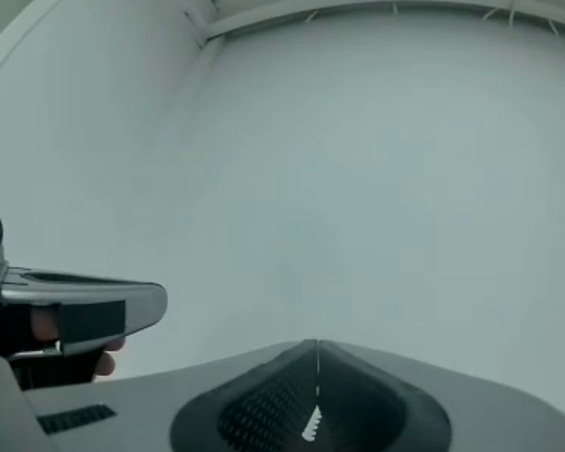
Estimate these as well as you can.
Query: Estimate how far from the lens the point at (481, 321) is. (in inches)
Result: 19
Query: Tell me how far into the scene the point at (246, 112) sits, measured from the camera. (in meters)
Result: 1.06
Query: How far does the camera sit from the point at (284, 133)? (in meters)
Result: 0.93
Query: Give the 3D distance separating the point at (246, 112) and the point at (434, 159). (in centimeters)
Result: 86
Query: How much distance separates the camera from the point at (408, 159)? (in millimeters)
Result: 694
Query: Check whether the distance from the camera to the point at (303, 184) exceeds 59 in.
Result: no
